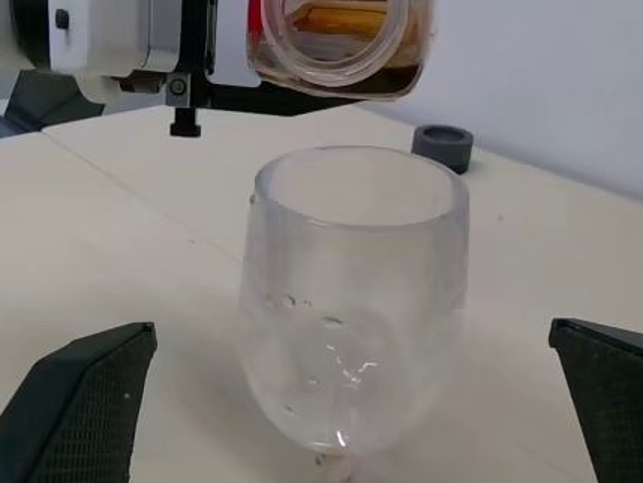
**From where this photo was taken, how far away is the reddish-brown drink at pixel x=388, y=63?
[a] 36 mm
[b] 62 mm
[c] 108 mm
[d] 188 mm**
d

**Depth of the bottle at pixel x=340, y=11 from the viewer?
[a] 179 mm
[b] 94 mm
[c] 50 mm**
a

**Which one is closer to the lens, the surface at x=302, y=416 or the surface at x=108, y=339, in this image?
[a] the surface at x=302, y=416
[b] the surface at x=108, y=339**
b

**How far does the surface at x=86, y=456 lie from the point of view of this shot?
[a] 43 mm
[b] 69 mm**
b

